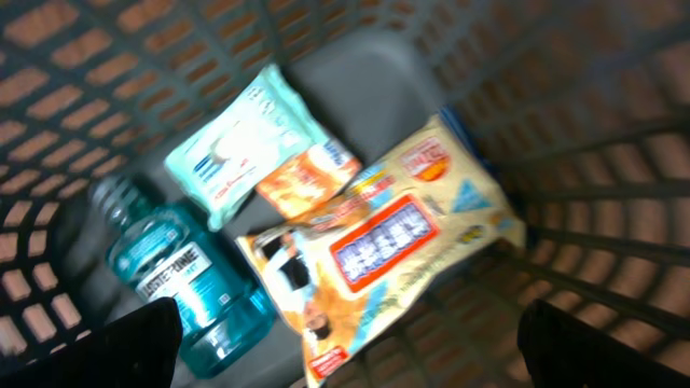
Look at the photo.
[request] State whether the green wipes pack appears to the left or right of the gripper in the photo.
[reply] left
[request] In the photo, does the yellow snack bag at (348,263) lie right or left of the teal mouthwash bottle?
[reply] right
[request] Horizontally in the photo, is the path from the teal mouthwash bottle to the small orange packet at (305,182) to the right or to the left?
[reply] right
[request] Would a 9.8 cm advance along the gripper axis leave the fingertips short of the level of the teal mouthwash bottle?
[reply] yes
